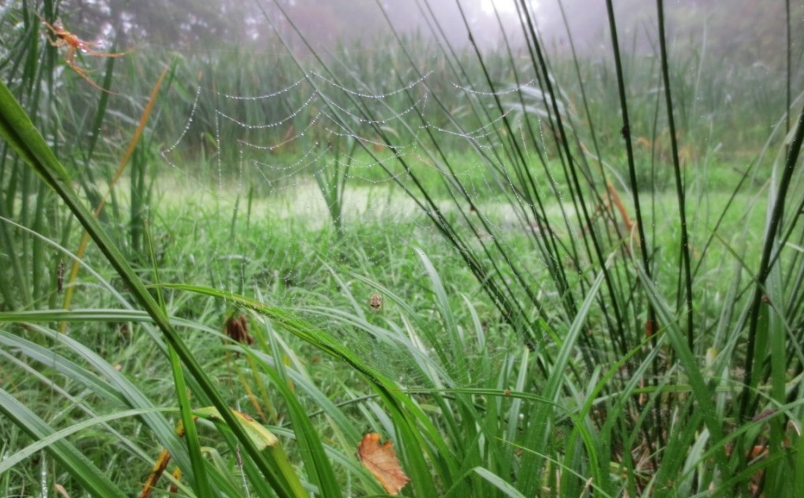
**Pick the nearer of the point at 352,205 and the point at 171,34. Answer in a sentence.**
The point at 352,205 is in front.

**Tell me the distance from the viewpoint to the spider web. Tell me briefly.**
Approximately 34.2 in.

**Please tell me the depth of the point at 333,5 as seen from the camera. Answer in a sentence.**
That's 37.9 in.

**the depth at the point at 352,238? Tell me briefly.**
Roughly 33.2 in.

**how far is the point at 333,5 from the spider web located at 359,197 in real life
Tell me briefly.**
Just about 9.1 in.

